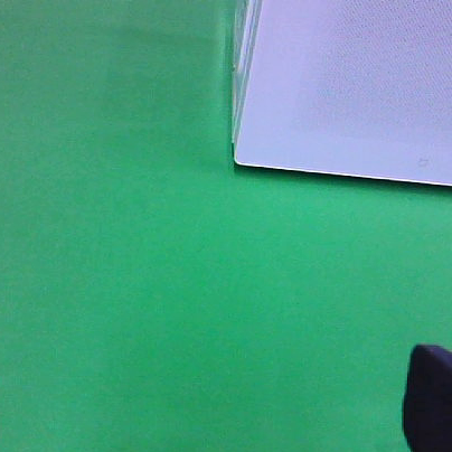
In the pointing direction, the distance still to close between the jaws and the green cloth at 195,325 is 27 cm.
